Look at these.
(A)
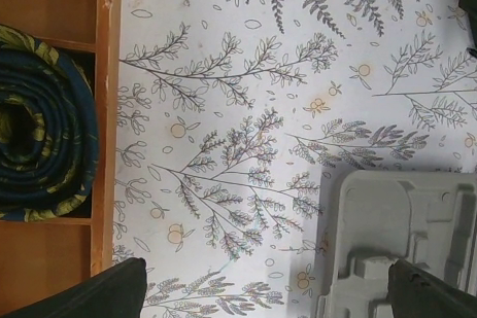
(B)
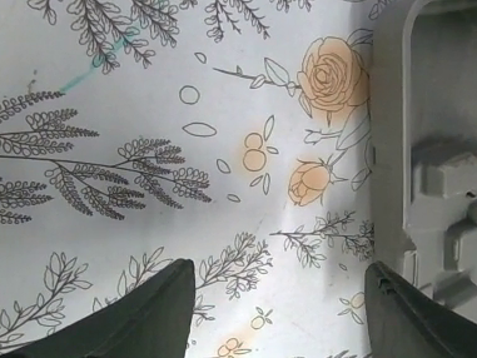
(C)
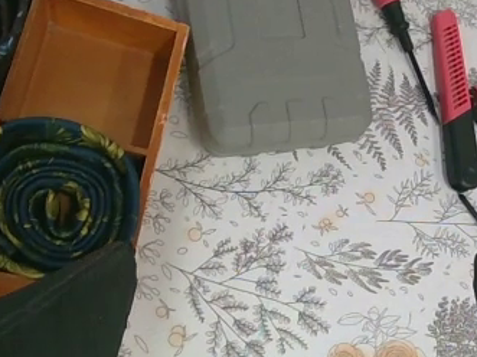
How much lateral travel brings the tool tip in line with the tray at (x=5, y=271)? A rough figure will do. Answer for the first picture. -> It comes to 16 centimeters left.
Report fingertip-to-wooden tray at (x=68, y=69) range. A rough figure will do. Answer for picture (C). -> My estimate: 29 centimeters.
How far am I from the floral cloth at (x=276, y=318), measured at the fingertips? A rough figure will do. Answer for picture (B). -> 5 centimeters from the fingertips.
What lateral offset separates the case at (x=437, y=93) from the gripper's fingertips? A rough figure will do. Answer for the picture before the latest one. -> Something like 6 centimeters right.
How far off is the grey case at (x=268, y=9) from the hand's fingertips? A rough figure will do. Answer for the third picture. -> Estimated at 27 centimeters.
